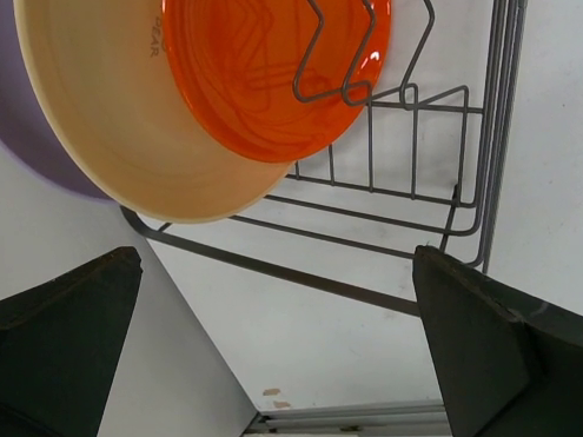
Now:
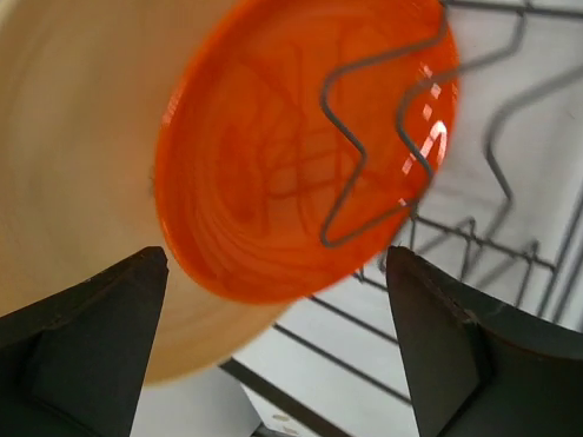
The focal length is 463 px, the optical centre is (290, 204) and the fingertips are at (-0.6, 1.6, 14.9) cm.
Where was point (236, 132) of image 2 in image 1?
[219, 4]
